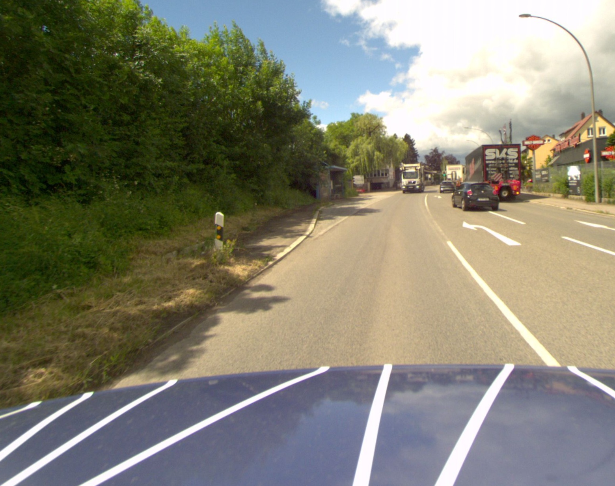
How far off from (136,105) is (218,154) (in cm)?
431

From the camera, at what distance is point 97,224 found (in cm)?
753

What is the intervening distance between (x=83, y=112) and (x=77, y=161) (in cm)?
97

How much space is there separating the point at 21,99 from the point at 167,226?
3.55 m

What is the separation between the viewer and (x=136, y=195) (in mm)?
10759

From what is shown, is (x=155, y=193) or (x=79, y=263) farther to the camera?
(x=155, y=193)

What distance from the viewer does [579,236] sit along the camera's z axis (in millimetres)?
8585

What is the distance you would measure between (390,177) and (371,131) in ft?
58.4

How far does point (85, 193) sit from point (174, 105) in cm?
415

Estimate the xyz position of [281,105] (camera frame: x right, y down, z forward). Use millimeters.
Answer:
(-1091, -6123, 15955)

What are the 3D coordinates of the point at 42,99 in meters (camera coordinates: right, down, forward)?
(-4.82, -2.76, 7.72)

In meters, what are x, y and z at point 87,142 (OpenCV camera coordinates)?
(-4.41, -2.17, 8.45)

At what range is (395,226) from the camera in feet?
42.5

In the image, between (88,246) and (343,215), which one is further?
(343,215)

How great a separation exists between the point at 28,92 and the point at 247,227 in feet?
23.9

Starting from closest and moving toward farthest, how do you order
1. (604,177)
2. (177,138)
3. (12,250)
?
(12,250) < (177,138) < (604,177)

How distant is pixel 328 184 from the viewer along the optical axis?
95.4 ft

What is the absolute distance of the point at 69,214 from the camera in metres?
7.86

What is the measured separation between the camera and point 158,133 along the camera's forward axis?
10957mm

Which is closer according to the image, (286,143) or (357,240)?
(357,240)

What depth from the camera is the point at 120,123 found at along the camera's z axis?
9578mm

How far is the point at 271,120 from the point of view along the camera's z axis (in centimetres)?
1696

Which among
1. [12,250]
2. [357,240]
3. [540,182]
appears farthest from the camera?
[540,182]
